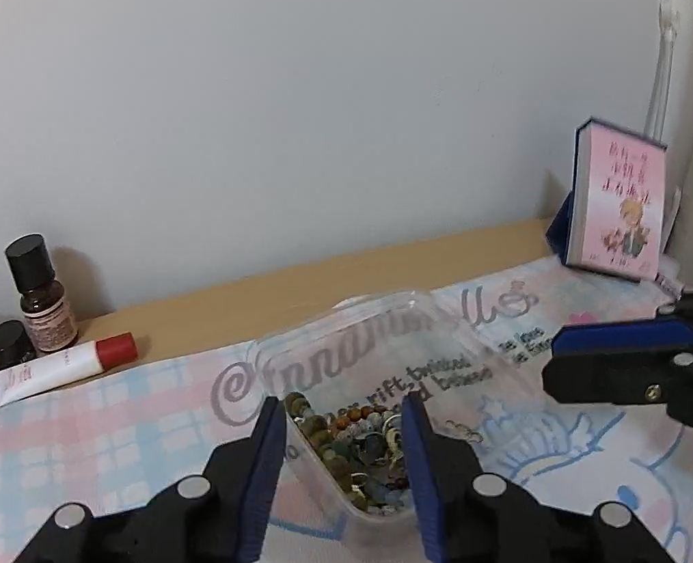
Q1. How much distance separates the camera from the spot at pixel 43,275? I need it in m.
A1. About 0.227 m.

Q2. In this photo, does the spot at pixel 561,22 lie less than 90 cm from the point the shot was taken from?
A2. Yep.

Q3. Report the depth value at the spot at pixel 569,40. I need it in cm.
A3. About 40.1 cm.

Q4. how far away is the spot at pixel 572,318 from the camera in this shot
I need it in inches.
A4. About 12.7 in.

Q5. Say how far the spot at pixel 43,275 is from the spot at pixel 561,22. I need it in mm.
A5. About 568 mm.

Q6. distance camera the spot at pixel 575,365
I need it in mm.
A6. About 120 mm.

